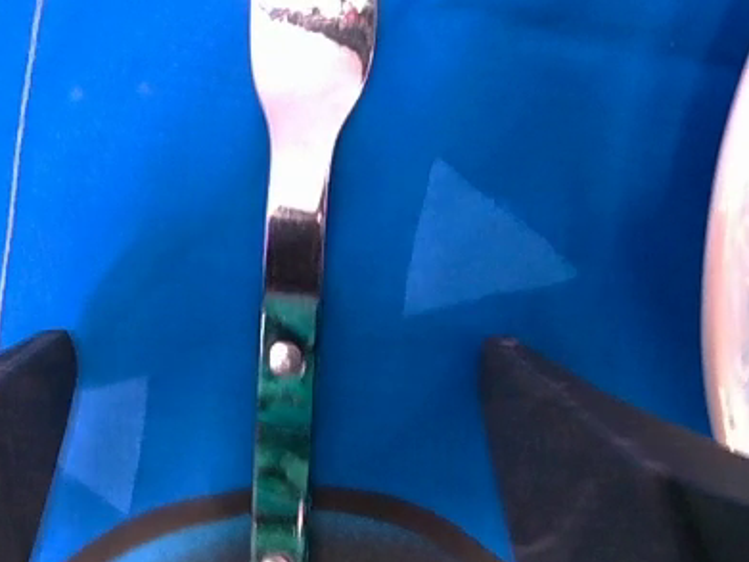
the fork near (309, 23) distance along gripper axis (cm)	3.6
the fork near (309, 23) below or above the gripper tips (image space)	above
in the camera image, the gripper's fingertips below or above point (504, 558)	above
